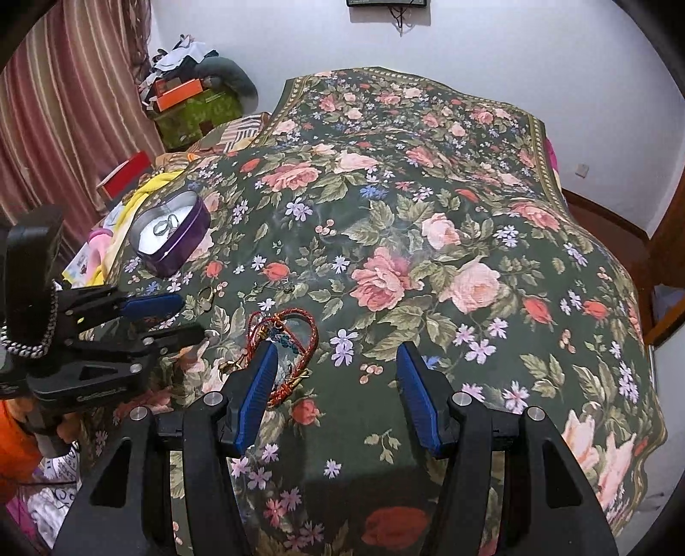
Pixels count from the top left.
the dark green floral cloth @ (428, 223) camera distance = 8.1 inches.
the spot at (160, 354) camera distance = 5.7 inches.
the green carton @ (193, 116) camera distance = 45.2 inches.
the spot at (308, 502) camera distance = 3.9 inches.
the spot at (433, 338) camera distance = 5.5 inches.
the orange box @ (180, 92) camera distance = 39.7 inches.
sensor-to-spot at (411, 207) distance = 8.5 inches.
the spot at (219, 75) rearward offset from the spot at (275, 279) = 35.0 inches.
